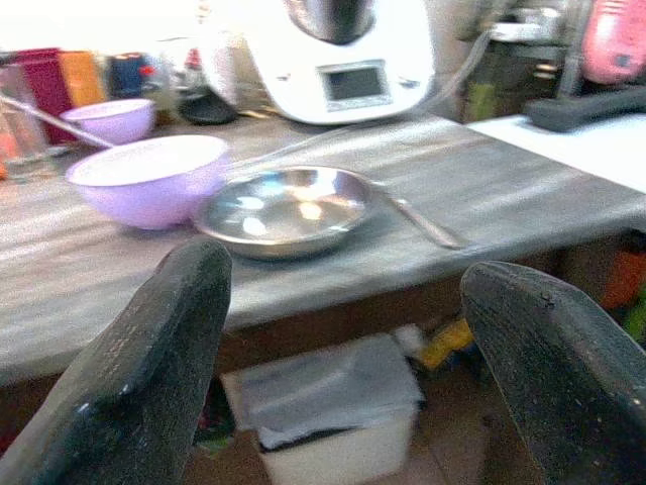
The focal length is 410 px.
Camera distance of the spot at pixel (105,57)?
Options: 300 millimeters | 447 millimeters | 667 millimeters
667 millimeters
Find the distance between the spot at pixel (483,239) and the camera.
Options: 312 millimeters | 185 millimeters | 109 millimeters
312 millimeters
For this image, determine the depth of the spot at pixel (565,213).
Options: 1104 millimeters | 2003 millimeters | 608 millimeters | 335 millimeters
335 millimeters
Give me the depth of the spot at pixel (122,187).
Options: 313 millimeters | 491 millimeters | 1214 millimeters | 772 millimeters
313 millimeters
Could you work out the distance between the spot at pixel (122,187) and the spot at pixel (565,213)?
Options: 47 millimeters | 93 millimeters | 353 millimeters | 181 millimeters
353 millimeters
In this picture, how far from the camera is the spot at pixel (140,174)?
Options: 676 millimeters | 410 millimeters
410 millimeters
